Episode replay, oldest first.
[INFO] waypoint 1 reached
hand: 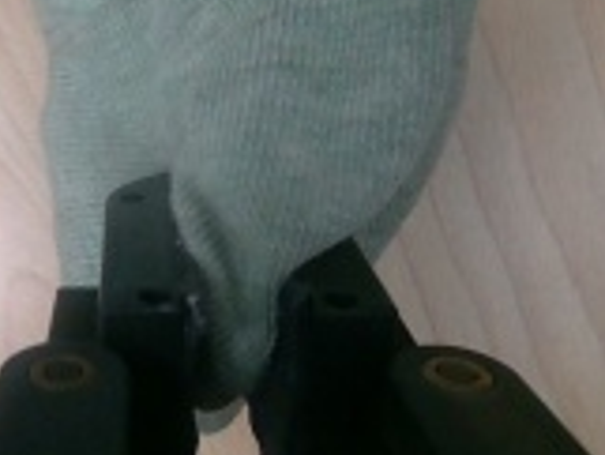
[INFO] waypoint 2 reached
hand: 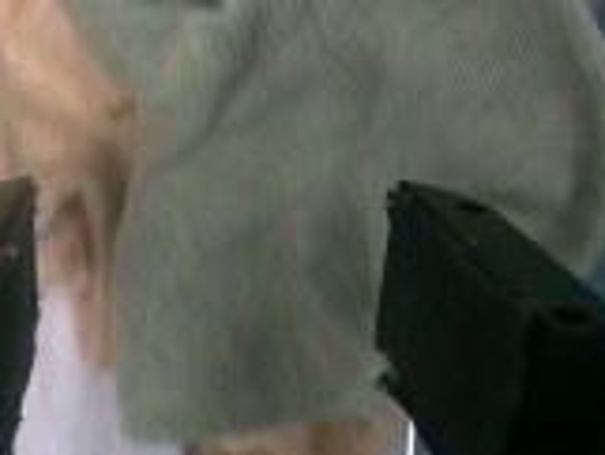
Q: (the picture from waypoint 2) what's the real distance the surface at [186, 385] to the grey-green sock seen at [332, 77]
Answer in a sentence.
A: The segment joining the surface at [186, 385] and the grey-green sock seen at [332, 77] has a length of 4.8 cm.
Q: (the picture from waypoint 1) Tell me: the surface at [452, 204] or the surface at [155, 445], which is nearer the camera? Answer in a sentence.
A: When the surface at [452, 204] and the surface at [155, 445] are compared by distance to the camera, the closer is the surface at [155, 445].
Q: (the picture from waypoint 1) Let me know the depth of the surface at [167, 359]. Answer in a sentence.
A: Seen from the camera, the surface at [167, 359] lies at a depth of 7.9 cm.
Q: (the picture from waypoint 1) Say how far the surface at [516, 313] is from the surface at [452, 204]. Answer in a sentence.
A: The straight-line distance between the surface at [516, 313] and the surface at [452, 204] is 3.0 cm.
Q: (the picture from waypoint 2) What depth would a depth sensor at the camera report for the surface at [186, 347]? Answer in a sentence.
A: The distance between the camera and the surface at [186, 347] comes out to 11.7 cm.
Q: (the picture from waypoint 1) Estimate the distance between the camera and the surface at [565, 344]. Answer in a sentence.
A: In camera coordinates, the surface at [565, 344] has a depth of 20.1 cm.
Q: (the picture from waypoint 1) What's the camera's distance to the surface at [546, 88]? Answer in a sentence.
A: From where the picture was taken, the surface at [546, 88] is about 18.9 cm away.
